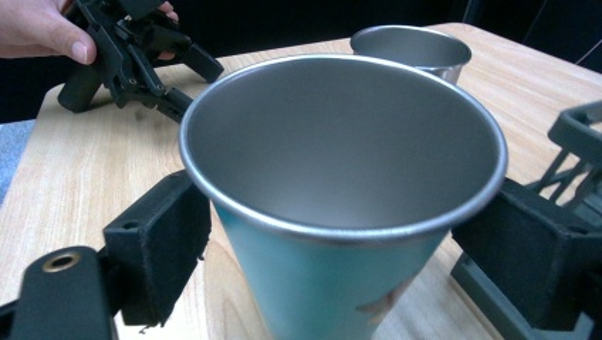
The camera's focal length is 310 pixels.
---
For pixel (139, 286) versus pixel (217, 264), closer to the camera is pixel (139, 286).
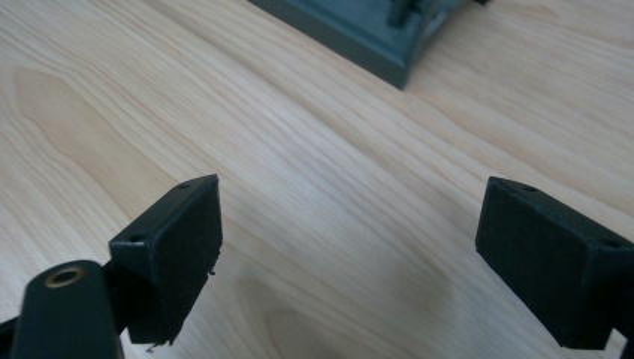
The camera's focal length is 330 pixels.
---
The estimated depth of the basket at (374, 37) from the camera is 15.1 cm.
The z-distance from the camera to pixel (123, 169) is 13.2 cm.
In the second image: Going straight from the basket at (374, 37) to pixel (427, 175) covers 6.9 cm.
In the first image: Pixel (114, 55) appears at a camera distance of 22.3 cm.
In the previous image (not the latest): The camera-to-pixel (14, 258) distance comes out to 17.8 cm.
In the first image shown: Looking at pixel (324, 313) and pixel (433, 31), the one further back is pixel (433, 31).
